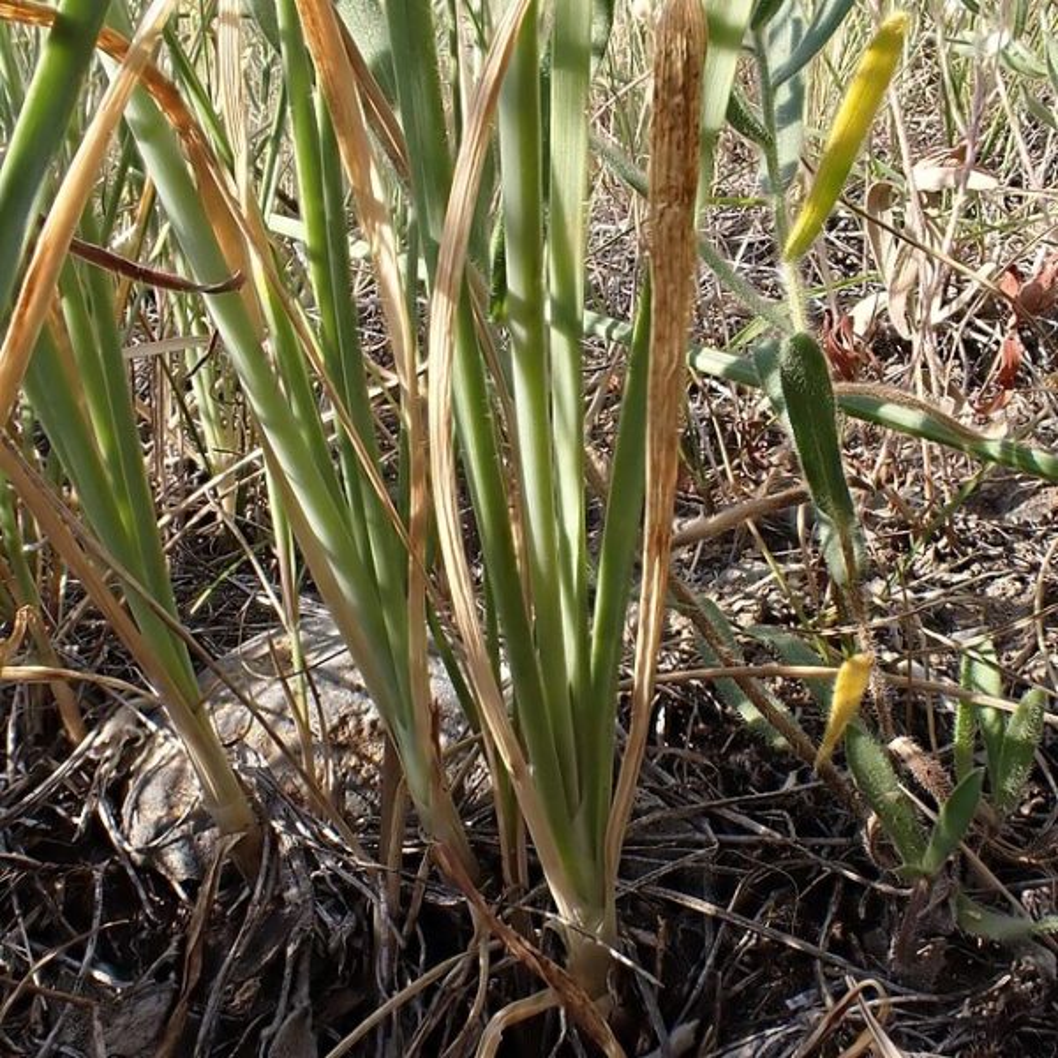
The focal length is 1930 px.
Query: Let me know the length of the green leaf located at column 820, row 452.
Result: Somewhere around 0.041 meters.
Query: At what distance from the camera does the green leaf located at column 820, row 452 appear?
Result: I'd say 0.314 meters.
